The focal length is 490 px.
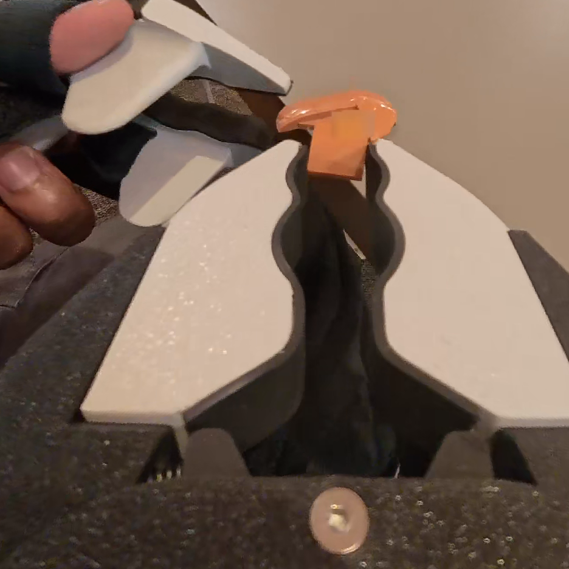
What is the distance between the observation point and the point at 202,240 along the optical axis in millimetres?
94

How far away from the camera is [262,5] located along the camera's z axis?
231 mm

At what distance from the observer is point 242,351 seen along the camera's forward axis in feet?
0.249

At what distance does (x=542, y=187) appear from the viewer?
0.162 metres

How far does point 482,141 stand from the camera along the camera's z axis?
0.571 ft

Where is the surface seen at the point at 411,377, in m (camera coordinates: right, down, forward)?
(0.018, 0.012, 0.071)

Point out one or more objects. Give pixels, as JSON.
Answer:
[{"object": "small orange brick", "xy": [334, 148]}]

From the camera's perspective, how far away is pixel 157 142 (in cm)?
20.3

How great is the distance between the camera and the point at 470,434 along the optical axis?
0.064m

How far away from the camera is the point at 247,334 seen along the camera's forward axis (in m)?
0.078

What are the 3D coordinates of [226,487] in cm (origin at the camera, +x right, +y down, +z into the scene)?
(-0.6, 2.0, 5.9)
